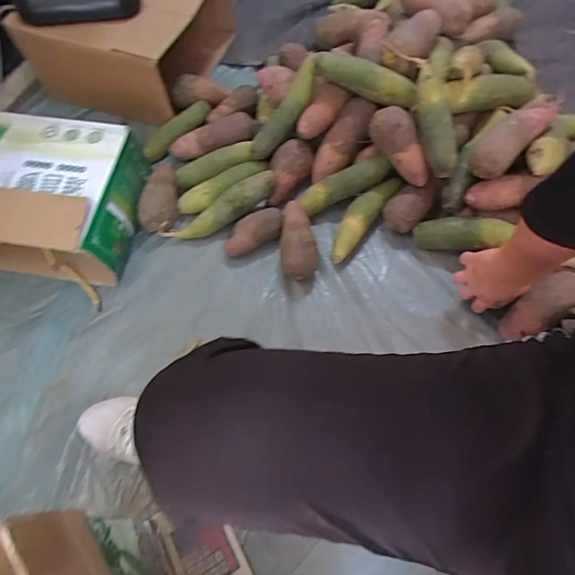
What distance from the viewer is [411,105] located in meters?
0.79

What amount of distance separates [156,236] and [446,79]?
0.61 metres

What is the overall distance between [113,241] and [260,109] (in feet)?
1.42

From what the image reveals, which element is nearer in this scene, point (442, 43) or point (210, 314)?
point (210, 314)

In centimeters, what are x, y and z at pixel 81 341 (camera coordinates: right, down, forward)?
(-35.7, 9.4, 73.5)

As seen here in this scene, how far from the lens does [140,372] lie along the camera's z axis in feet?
2.30

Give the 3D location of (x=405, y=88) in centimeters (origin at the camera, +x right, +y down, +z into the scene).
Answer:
(21.4, -36.0, 76.7)

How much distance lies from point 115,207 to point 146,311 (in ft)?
0.62

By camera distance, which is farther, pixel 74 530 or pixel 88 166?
pixel 88 166

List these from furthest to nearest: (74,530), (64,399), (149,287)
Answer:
(149,287) > (64,399) > (74,530)

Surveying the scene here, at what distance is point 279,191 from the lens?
0.82 meters

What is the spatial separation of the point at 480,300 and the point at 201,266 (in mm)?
486

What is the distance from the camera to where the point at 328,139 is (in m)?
0.82

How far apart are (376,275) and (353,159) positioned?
24.8 cm

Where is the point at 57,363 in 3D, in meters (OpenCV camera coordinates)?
(-0.390, 0.128, 0.717)

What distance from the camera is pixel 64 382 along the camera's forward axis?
0.70 m

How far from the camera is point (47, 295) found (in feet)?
2.57

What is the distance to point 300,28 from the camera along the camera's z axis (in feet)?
3.61

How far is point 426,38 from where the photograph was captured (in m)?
0.82

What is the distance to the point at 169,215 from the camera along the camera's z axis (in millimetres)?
782

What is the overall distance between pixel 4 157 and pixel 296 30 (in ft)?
2.51

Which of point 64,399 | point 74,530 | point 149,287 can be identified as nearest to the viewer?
point 74,530

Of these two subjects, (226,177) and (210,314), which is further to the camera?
(226,177)
